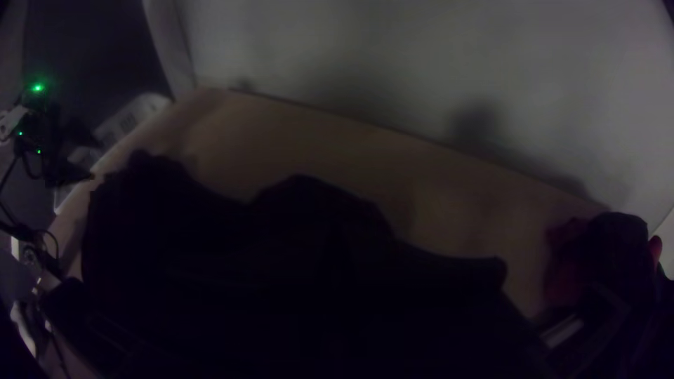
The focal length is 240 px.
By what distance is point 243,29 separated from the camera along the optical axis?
1.992 feet

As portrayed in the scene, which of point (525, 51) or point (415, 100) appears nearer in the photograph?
point (525, 51)

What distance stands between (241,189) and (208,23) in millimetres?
717

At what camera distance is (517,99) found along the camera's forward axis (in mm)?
341

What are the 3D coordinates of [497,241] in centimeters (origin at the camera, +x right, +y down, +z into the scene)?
(19.5, 9.8, 23.5)

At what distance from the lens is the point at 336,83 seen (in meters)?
0.565

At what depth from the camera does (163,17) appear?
833 millimetres

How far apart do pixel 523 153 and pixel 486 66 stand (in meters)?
0.200

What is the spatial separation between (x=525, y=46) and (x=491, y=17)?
0.077 metres

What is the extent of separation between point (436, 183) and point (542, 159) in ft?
0.974

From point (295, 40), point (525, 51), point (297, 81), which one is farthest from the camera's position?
point (297, 81)

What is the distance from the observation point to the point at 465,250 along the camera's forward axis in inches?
9.24

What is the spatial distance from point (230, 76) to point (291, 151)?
0.607m

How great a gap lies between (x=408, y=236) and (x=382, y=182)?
0.287 ft

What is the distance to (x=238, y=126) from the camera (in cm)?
46.0

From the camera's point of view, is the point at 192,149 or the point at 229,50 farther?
the point at 229,50

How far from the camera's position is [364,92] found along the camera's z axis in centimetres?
53.7

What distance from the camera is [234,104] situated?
538 millimetres

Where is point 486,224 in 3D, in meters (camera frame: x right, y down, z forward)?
(0.188, 0.080, 0.255)

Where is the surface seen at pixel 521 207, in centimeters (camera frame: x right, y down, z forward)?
(25.7, 6.5, 26.2)

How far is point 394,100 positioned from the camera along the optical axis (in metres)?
0.506

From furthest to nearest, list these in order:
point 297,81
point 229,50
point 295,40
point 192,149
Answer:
point 229,50 > point 297,81 > point 295,40 > point 192,149

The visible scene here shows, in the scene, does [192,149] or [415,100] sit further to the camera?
[415,100]
